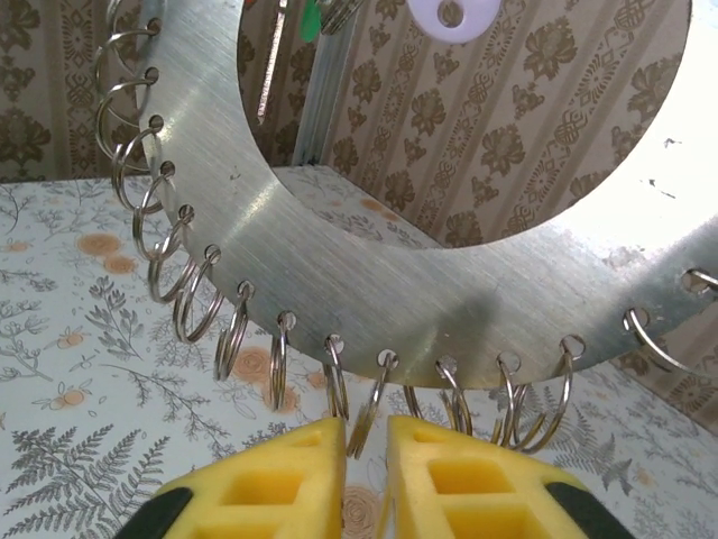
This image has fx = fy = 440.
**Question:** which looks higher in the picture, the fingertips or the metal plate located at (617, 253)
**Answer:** The metal plate located at (617, 253).

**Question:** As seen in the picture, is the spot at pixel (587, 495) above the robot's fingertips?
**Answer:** No.

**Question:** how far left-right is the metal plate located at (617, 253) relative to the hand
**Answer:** Right by 0.044m.

